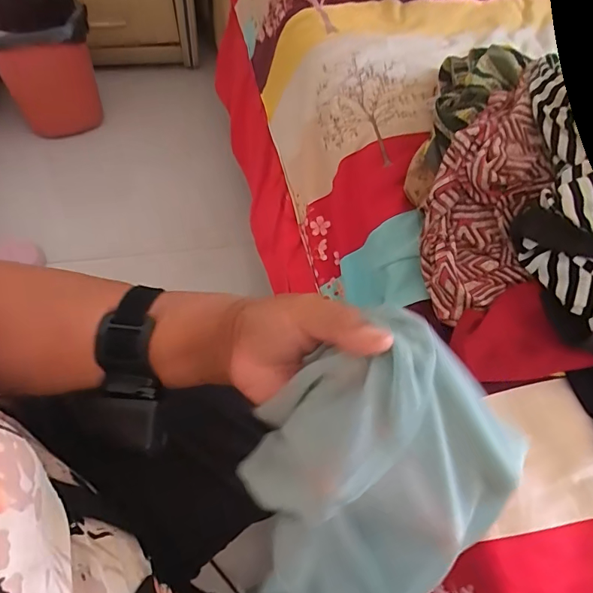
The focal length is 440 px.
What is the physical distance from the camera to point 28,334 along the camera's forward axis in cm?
27.9

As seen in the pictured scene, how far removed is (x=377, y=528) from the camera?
0.21 meters

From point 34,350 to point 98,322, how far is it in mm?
45

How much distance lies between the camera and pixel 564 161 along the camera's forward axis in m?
0.39

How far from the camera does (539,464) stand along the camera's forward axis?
0.38m

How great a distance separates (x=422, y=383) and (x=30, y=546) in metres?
0.21

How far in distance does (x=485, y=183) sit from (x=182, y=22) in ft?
3.96

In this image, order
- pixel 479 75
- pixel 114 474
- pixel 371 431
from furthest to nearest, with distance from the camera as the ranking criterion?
pixel 479 75 → pixel 114 474 → pixel 371 431

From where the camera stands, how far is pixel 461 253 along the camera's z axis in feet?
1.48

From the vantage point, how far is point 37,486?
235 millimetres

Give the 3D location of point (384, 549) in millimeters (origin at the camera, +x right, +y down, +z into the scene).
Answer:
(44, 127, 221)

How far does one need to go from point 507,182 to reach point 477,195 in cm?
2.8

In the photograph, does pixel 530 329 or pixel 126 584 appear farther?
pixel 530 329

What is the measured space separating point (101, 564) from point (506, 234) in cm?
41.9

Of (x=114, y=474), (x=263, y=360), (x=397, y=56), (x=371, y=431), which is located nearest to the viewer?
(x=371, y=431)

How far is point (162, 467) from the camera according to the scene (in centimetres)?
36.8

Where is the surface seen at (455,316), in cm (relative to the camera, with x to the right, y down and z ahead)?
(15.6, 1.9, 43.5)

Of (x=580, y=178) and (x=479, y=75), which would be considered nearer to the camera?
(x=580, y=178)

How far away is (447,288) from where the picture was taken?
0.43 m

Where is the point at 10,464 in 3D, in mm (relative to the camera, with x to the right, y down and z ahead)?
(-149, 88, 226)

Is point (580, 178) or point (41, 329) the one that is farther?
point (580, 178)

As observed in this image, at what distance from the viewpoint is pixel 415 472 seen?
0.20m

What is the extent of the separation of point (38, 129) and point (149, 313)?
1.39 m
